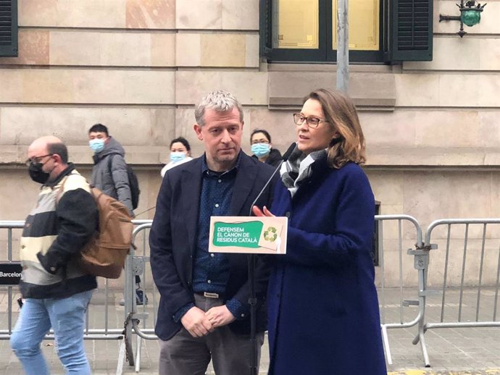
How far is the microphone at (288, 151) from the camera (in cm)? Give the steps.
Opposite edges: (296, 142), (282, 161)
Real span across the line of sight ≈ 10.3 cm
Span in the image = √((296 − 282)² + (161 − 142)²) = 24 px
Focal length ≈ 870 px
Depth = focal length × real span ÷ span in the image = 870 × 10.3 ÷ 24 = 373.4 cm
